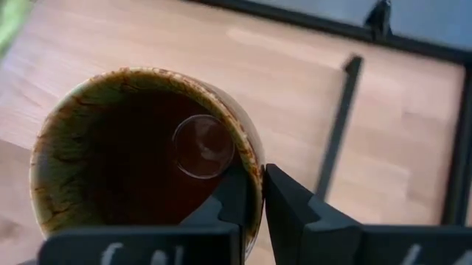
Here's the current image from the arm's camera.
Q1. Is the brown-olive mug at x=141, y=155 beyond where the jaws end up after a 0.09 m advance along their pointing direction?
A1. No

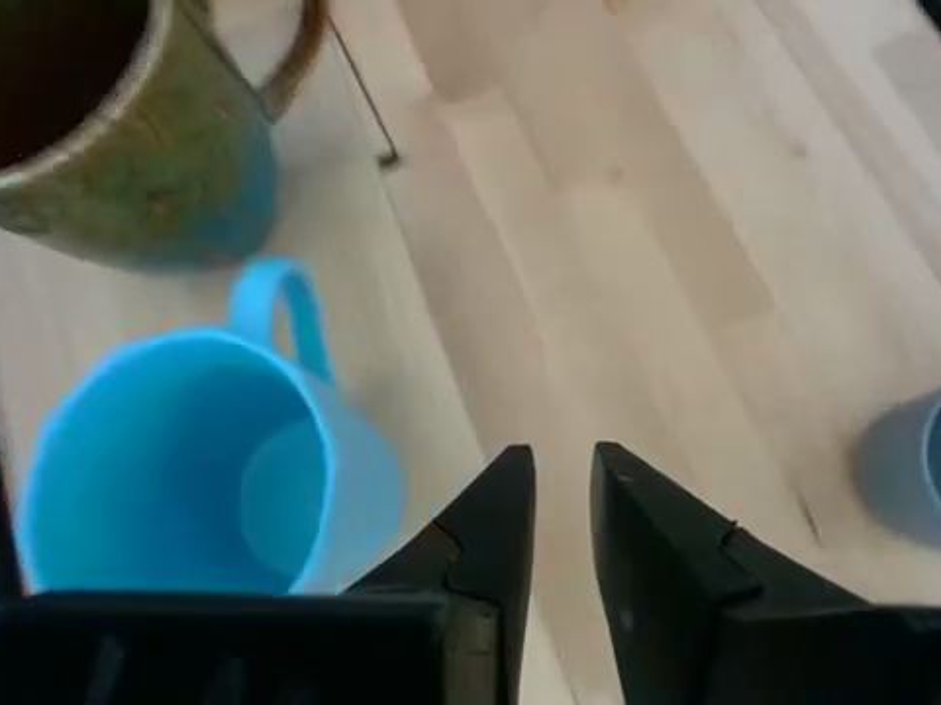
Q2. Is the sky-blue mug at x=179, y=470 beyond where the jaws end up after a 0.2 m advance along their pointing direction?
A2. No

